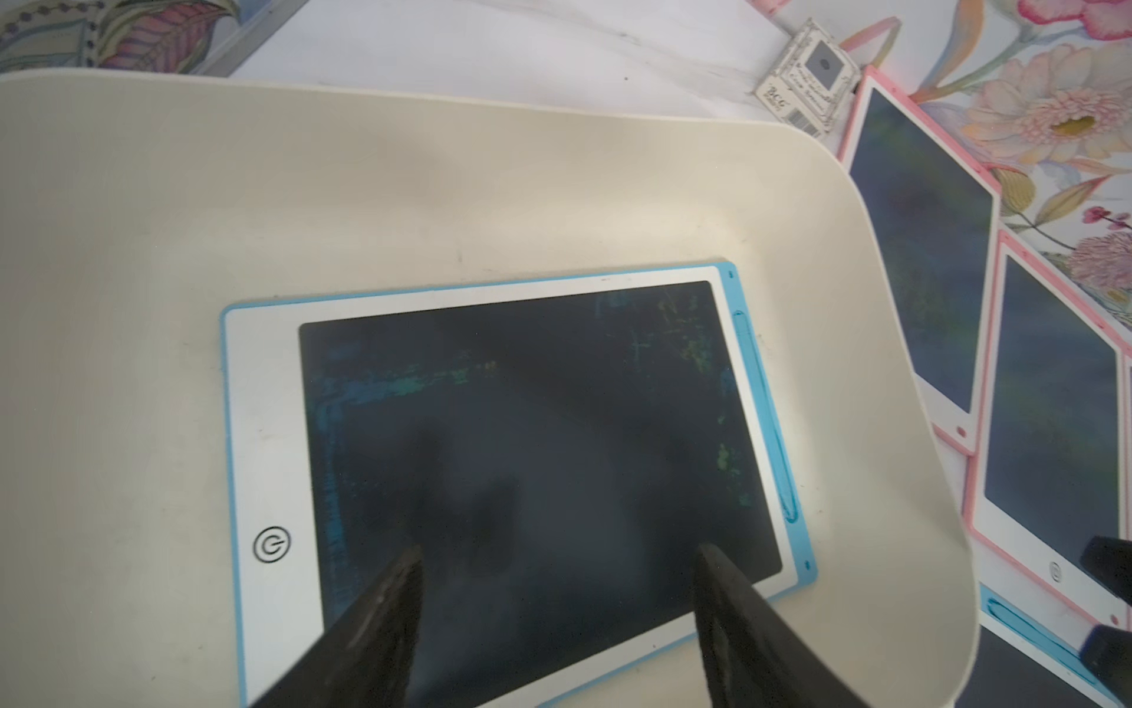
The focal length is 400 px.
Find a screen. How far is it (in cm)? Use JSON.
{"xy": [533, 430], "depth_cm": 19.6}
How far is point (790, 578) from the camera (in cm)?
23.0
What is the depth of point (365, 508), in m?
0.167
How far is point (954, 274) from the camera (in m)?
0.345
